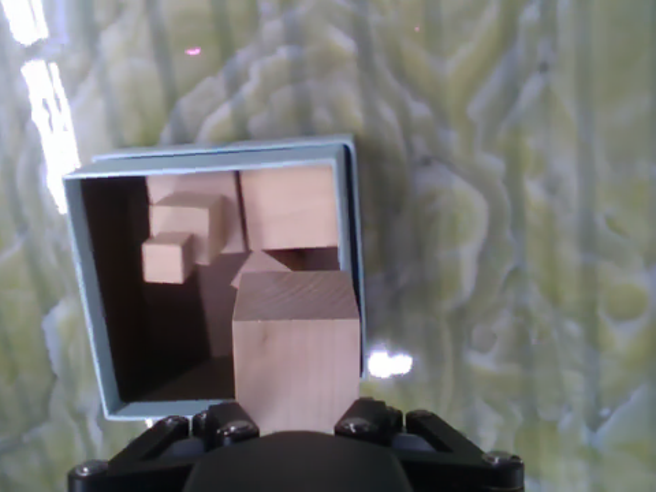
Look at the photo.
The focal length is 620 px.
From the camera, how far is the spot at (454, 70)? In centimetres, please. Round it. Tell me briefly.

Estimated at 36 cm.

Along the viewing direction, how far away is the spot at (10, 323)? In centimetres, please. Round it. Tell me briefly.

About 43 cm from the camera.

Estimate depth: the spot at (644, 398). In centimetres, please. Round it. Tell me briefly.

Its depth is about 41 cm.

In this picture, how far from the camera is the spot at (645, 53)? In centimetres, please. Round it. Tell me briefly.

34 cm.

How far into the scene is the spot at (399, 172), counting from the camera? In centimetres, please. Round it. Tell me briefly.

38 cm, roughly.

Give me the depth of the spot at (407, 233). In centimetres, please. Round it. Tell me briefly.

It's roughly 39 cm from the lens.

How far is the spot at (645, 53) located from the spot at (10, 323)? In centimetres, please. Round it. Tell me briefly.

Looks like 44 cm.

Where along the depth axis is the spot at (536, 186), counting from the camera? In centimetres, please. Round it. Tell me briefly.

37 cm, roughly.

